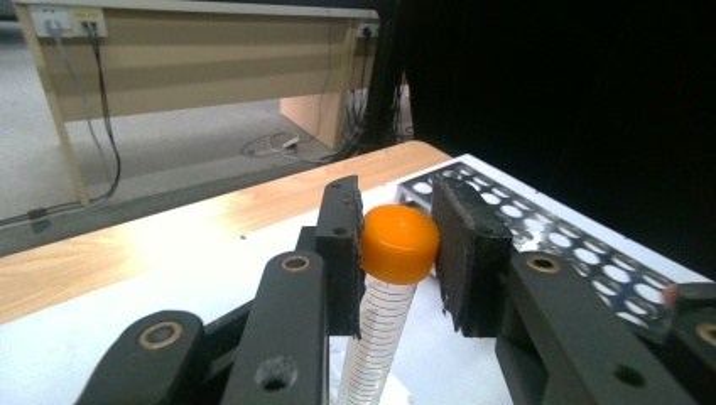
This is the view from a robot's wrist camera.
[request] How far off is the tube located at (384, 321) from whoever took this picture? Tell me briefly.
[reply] Estimated at 11.3 centimetres.
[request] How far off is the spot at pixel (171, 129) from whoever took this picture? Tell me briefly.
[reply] Estimated at 200.7 centimetres.
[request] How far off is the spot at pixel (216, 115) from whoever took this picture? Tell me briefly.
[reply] Estimated at 222.3 centimetres.
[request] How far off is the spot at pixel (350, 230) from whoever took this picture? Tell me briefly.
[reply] Estimated at 8.2 centimetres.
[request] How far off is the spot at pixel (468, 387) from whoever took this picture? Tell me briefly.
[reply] Estimated at 26.7 centimetres.
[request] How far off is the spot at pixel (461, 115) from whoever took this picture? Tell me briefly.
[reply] Estimated at 132.1 centimetres.
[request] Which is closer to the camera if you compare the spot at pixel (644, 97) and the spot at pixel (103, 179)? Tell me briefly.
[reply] That would be the spot at pixel (644, 97).
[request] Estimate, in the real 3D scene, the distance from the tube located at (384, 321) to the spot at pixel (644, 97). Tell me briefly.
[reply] Approximately 107.5 centimetres.
